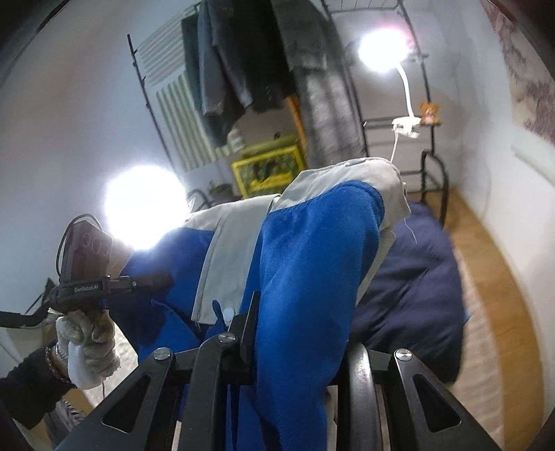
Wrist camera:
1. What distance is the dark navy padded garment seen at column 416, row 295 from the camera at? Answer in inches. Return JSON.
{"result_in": 8.9}
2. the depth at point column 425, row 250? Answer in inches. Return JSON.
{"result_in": 10.6}
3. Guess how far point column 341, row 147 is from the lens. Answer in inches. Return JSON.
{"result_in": 28.8}
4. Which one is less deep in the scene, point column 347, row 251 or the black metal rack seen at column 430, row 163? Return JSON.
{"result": "point column 347, row 251"}
